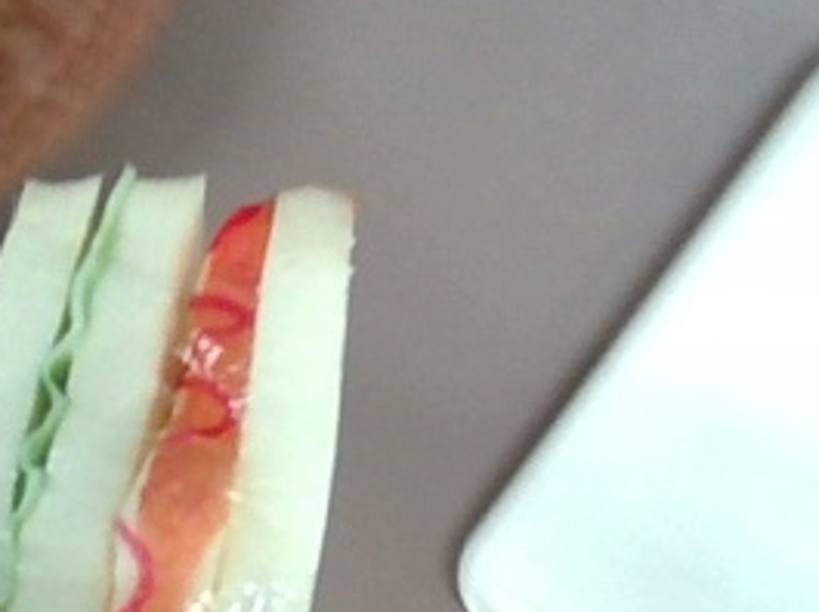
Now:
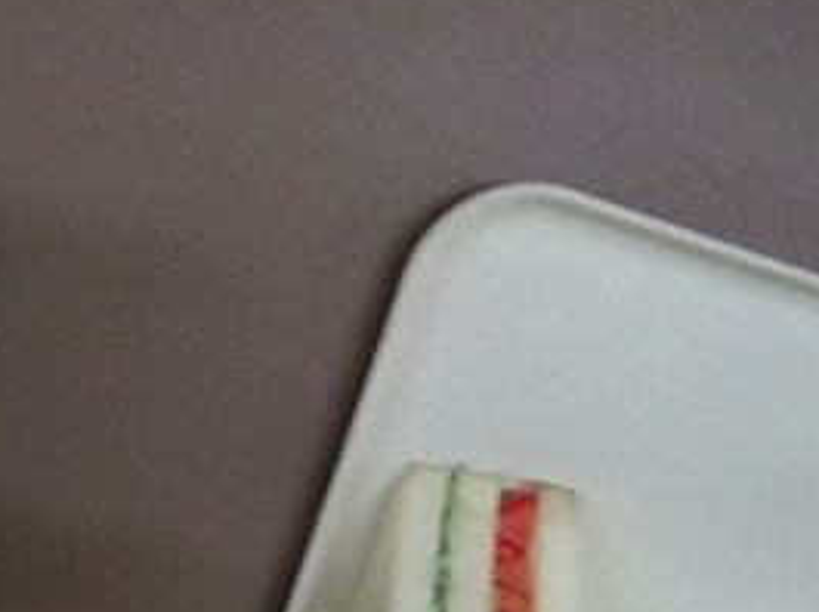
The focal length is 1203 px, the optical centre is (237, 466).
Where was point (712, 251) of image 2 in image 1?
out of view
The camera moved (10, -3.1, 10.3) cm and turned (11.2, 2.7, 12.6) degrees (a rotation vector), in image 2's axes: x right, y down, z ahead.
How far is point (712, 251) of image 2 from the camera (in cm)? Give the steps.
In image 1: out of view, so can't triangulate
Depth by eye ~ 32.5 cm
